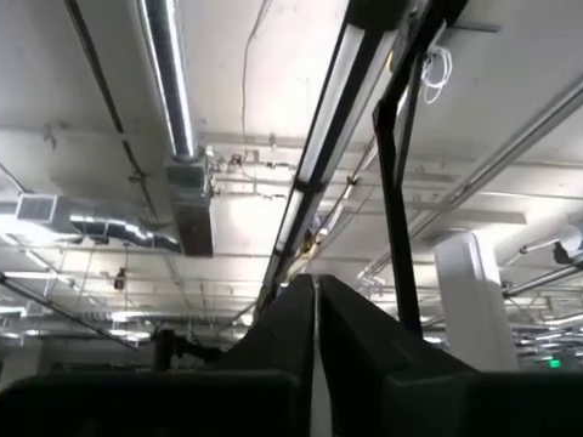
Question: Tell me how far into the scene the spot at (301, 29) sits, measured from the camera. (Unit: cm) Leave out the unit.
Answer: 145

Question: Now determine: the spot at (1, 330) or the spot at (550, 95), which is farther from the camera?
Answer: spot at (1, 330)

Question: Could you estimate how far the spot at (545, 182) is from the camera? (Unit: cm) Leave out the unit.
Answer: 240

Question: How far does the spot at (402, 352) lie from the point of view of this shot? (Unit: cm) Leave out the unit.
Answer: 6

